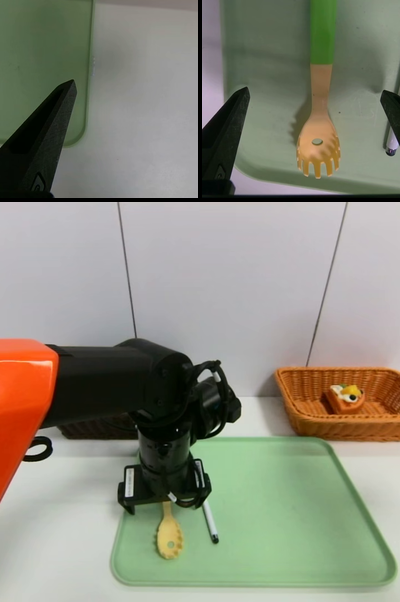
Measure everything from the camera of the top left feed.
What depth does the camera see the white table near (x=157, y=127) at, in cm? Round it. 33cm
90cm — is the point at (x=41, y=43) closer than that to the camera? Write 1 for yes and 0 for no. 1
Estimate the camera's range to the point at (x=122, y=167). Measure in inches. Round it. 13in
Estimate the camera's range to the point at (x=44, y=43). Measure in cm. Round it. 35cm
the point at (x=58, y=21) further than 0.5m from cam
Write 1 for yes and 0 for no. 0
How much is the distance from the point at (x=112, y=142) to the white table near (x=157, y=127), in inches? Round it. 3in
